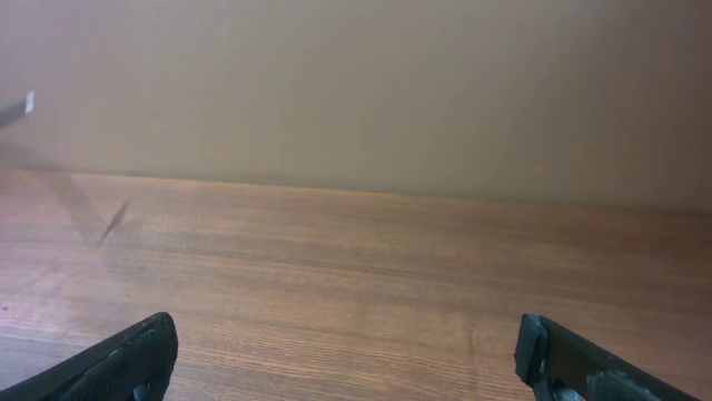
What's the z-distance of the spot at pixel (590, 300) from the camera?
Its depth is about 382 millimeters.
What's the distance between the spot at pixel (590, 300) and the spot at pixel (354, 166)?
Roughly 392 millimeters in a straight line.
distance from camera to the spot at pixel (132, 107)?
Roughly 646 millimeters.
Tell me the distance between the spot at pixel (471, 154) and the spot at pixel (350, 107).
My estimate is 212 millimeters.
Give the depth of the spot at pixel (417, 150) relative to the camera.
Approximately 606 millimeters.
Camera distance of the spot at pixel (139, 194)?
Roughly 619 millimeters from the viewpoint.
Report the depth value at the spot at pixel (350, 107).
Close to 591 millimeters.
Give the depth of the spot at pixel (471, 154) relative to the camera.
The camera is 595 millimeters from the spot at pixel (471, 154).
